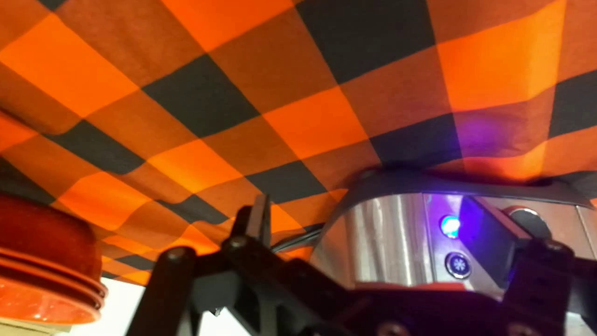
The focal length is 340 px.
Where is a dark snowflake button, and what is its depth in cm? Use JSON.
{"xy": [459, 264], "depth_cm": 15.1}
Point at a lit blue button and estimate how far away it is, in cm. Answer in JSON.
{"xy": [450, 226], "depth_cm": 15.8}
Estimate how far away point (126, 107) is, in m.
0.157
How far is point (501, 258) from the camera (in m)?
0.131
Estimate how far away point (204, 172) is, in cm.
19.8
